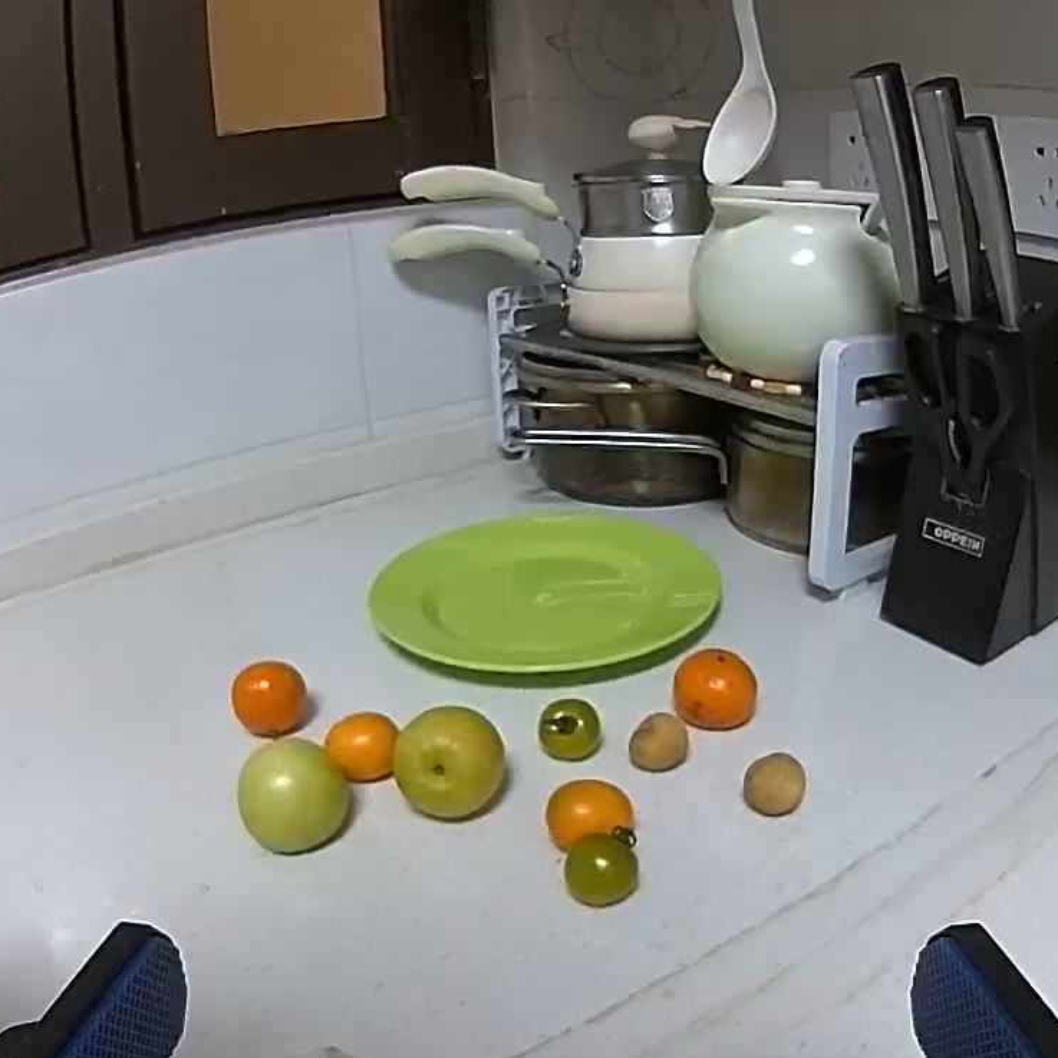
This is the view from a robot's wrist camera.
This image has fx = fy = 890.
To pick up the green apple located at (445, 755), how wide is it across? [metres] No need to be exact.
0.05 m
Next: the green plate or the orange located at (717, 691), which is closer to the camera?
the orange
